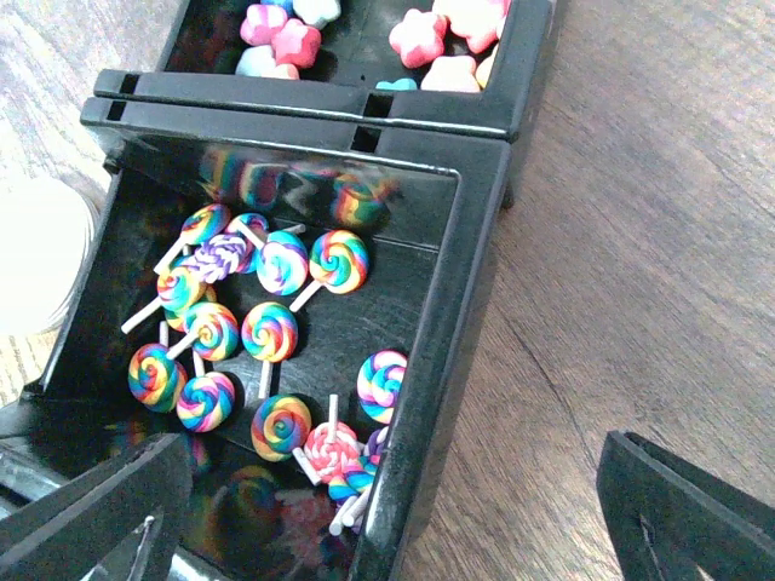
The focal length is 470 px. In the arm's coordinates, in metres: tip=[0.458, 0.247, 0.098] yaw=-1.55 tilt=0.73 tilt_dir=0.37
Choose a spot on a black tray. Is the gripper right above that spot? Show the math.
Black tray: pixel (407, 295)
Going straight down, the gripper lands at: (397, 459)
Offset right in the picture ≈ -0.017 m (as if seen from straight overhead; perspective puts the point's pixel right of the landing spot)
Offset up in the picture ≈ 0.053 m
Picture right, in the arm's axes = (cos(yaw), sin(yaw)) = (cos(-1.55), sin(-1.55)) = (0.021, -1.000)
Picture up, in the arm's axes = (-sin(yaw), cos(yaw)) = (1.000, 0.021)
Move = offset right × picture right + offset up × picture up = -0.017 × (0.021, -1.000) + 0.053 × (1.000, 0.021) = (0.053, 0.018) m
New position = tip + move = (0.458, 0.247) + (0.053, 0.018) = (0.511, 0.265) m
Length of the move = √(0.053² + 0.018²) = 0.056 m
Lined up (within 0.02 m)? 0.056 ≥ 0.02, so no
